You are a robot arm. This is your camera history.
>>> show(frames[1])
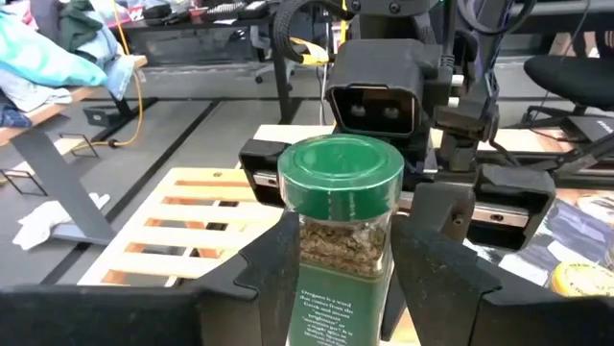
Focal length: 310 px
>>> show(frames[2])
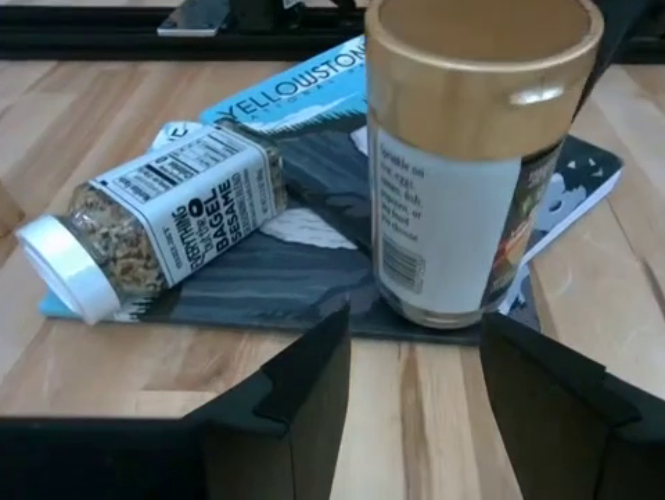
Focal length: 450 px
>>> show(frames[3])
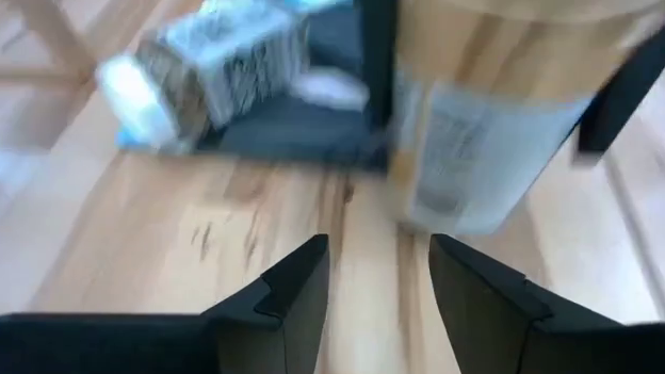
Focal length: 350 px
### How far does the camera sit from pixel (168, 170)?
approx. 0.19m

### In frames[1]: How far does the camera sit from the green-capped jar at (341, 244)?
approx. 0.10m

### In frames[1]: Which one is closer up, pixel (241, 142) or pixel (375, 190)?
pixel (375, 190)

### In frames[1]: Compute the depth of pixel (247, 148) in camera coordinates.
approx. 0.21m

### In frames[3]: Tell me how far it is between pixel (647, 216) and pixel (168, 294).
approx. 0.24m

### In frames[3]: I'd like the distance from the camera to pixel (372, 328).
approx. 0.14m

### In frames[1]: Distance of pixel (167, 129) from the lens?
approx. 2.61m

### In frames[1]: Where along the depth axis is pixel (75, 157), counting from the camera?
approx. 2.35m

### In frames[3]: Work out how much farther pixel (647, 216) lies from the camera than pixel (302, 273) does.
approx. 0.09m

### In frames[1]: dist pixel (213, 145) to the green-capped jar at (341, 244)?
approx. 2.35m

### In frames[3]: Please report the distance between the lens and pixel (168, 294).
approx. 0.15m

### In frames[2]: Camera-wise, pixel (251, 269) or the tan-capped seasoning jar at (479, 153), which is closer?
the tan-capped seasoning jar at (479, 153)

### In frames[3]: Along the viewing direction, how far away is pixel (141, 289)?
approx. 0.15m

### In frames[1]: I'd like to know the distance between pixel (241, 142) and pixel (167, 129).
approx. 0.76m

